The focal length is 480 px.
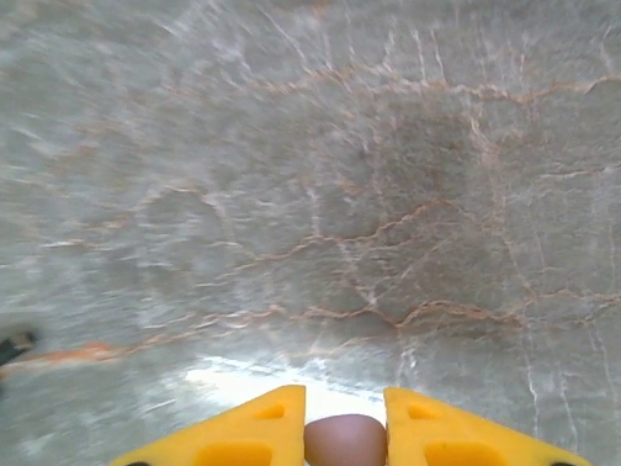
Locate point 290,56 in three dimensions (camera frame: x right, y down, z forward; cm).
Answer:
(-0.5, -4.4, 11.9)

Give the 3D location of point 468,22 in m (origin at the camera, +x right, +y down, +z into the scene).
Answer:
(0.037, -0.049, 0.110)

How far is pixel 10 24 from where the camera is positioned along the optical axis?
132mm

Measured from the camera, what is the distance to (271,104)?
0.399 feet

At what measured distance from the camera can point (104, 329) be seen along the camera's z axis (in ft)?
0.459

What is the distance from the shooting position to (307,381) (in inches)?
5.14

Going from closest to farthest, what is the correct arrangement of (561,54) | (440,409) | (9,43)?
(440,409), (561,54), (9,43)

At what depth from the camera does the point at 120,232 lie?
0.442 ft

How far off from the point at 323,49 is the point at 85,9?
63mm

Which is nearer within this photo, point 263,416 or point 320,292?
point 263,416

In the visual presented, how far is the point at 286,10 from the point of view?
0.118 m

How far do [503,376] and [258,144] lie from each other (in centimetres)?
8.6

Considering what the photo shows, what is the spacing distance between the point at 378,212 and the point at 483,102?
0.120 feet

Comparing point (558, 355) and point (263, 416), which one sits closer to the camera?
point (263, 416)

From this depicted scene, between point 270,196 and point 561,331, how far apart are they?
81 mm

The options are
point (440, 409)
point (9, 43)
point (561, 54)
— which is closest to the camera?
point (440, 409)

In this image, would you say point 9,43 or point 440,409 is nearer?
point 440,409

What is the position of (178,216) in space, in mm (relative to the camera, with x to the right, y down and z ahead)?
(-35, -4, 131)

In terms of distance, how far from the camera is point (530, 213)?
4.46 inches

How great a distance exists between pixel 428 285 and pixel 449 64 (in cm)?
5.4

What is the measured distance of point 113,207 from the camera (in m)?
0.134

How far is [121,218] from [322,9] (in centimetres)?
7.6

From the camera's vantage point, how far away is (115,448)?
0.476 feet
